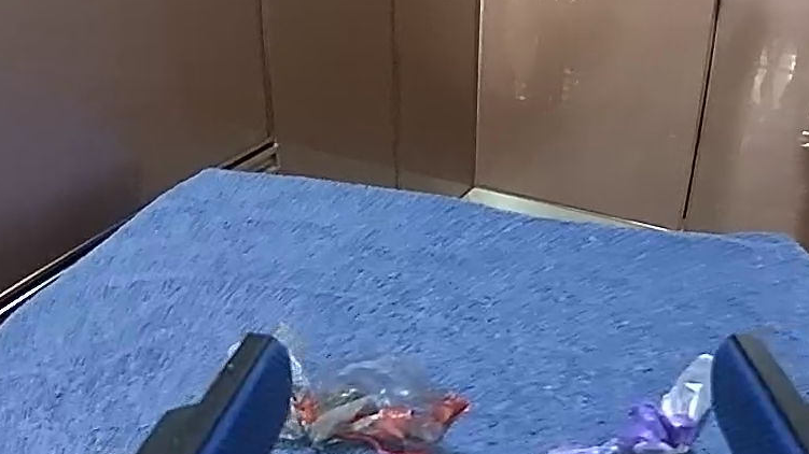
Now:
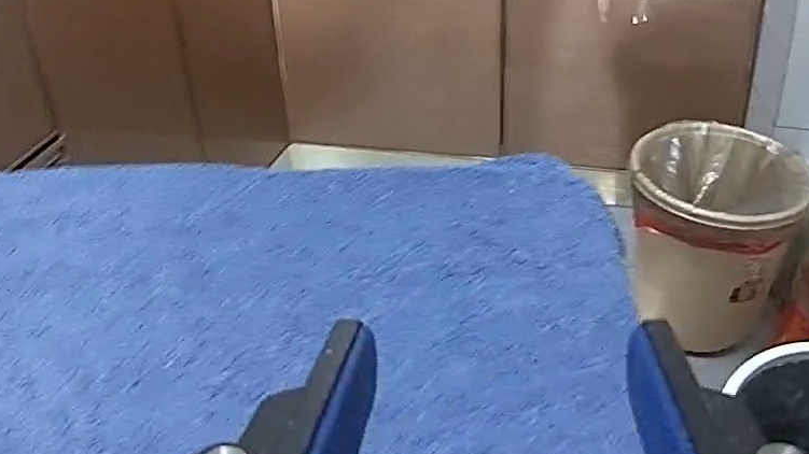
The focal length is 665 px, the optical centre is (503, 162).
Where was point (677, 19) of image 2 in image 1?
out of view
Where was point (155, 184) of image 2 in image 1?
[406, 209]
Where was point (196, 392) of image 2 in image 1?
[474, 419]
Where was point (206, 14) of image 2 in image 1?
[419, 48]
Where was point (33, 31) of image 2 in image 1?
[264, 36]
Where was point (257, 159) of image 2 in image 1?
[442, 197]
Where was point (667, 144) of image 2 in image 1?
out of view
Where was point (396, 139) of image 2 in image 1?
[580, 198]
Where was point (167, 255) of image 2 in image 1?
[428, 281]
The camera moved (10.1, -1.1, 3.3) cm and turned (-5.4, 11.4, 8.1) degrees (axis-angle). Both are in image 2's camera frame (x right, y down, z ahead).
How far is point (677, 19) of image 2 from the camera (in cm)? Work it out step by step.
In image 1: out of view, so can't triangulate
Depth by eye: about 111.3 cm
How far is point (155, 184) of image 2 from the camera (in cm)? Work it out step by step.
In image 1: (406, 209)
Lens distortion: too large to triangulate
Depth by eye: about 49.3 cm
